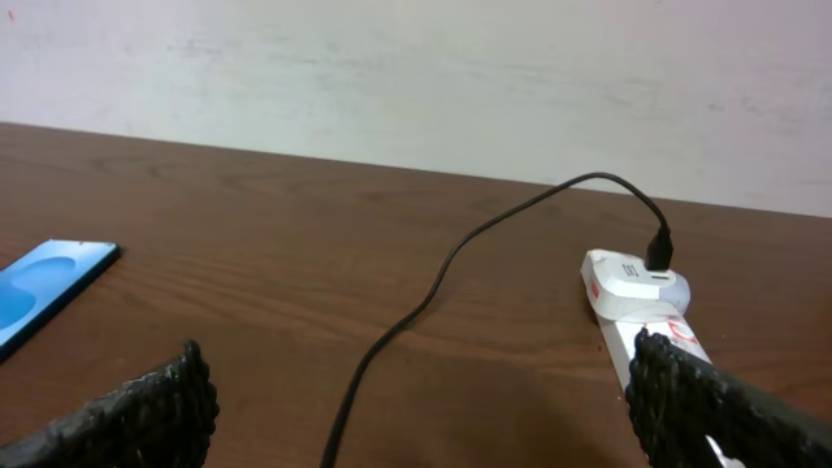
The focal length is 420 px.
- tool tip to the phone along axis: 0.24 m
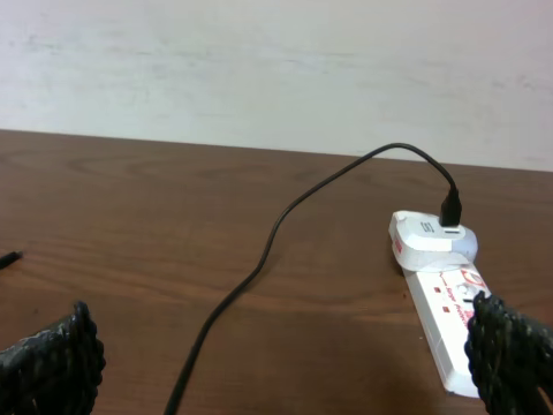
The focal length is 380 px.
- tool tip to the power strip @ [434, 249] along axis: 0.21 m
